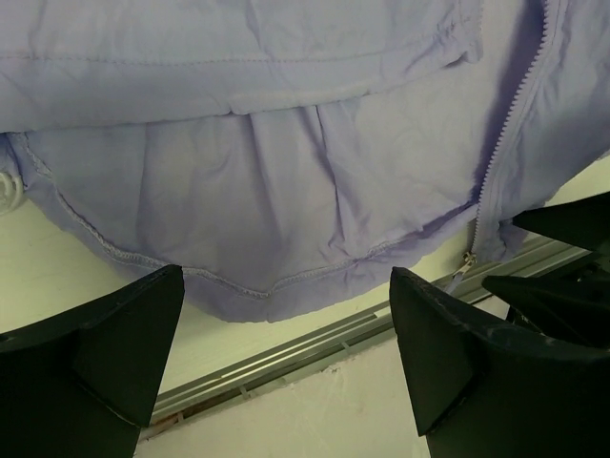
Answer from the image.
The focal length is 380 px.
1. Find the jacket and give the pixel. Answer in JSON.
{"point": [286, 182]}
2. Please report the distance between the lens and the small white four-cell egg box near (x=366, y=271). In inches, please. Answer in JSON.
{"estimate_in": null}
